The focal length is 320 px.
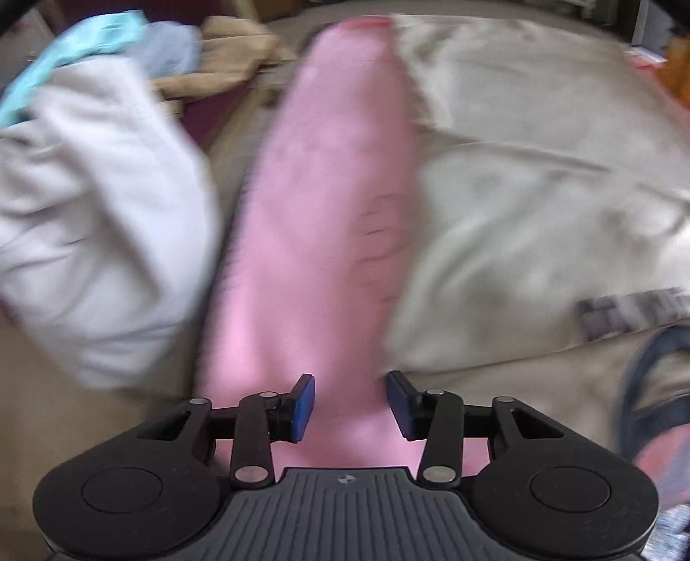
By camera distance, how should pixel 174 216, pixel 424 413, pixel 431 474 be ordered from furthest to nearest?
pixel 174 216, pixel 424 413, pixel 431 474

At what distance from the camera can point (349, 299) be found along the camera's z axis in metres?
0.184

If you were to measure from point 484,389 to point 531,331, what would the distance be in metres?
0.042

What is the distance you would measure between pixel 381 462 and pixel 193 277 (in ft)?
0.515

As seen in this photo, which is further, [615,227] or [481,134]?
[481,134]

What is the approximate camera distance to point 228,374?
0.176 m

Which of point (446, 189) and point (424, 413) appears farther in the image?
point (446, 189)

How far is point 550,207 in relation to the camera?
0.183 meters

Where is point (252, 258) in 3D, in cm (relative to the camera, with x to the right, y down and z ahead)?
(-6.6, -3.1, 21.0)

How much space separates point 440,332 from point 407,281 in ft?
0.112

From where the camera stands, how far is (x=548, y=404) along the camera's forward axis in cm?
13.6

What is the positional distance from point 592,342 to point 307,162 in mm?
236

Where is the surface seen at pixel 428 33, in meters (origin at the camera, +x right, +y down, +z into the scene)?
(0.105, -0.361, 0.306)

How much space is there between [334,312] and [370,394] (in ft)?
0.167

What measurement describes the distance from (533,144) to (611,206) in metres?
0.081

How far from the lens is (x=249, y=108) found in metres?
0.278

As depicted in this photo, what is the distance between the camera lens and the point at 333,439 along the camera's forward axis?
0.511 ft

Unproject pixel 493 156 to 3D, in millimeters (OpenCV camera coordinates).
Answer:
(109, -112, 206)

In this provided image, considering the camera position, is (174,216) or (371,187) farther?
(371,187)

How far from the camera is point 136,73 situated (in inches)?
5.06

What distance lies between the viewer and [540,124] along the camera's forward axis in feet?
0.705

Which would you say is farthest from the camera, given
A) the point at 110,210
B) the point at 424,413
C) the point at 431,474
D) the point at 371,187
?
the point at 371,187

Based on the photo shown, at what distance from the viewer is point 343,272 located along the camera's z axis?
0.628 ft
